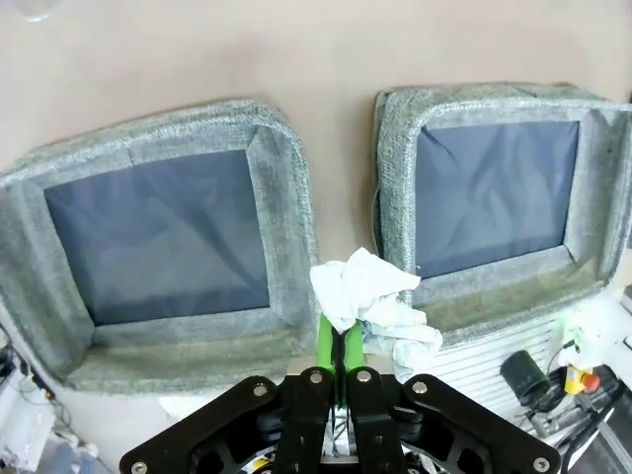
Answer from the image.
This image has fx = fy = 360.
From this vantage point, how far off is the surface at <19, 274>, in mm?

~253 mm

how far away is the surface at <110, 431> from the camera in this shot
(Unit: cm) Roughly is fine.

~174 cm

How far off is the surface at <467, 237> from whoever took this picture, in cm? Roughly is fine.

~35 cm

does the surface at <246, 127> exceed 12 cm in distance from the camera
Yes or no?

yes

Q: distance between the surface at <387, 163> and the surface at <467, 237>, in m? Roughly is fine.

~0.15 m

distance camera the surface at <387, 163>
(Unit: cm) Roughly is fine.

~25 cm

